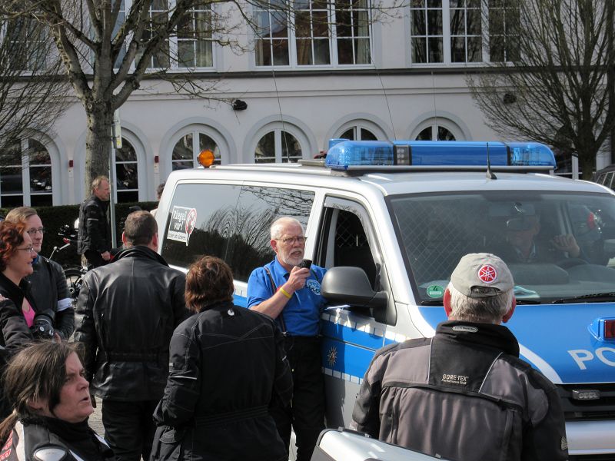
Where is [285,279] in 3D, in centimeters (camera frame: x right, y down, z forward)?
(-12, 27, 493)

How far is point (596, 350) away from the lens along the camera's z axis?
3.84m

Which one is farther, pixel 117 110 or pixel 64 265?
pixel 64 265

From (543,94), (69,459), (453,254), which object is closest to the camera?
(69,459)

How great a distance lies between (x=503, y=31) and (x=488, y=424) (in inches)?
839

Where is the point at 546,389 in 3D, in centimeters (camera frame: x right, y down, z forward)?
(70, 47, 263)

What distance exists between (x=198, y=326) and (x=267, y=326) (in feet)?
1.01

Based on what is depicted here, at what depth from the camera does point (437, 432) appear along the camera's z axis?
2.68m

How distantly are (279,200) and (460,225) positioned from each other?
1341mm

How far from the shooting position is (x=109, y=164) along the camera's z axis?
14.8 metres

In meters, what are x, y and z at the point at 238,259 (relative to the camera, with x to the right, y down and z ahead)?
(-0.45, 0.19, 5.91)

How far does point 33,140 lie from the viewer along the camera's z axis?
933 inches

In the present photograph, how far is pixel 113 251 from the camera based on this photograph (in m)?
11.4

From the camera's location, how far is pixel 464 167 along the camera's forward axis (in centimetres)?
553

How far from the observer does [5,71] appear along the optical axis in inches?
739

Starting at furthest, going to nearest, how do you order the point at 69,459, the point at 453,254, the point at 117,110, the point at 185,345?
1. the point at 117,110
2. the point at 453,254
3. the point at 185,345
4. the point at 69,459

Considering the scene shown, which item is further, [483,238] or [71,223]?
[71,223]

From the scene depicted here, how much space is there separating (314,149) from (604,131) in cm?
777

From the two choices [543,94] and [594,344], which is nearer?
[594,344]

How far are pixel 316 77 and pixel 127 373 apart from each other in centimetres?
2083

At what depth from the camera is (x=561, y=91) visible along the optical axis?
21.6 m

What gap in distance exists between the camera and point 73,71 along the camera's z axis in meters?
15.1

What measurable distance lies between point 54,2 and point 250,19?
347cm
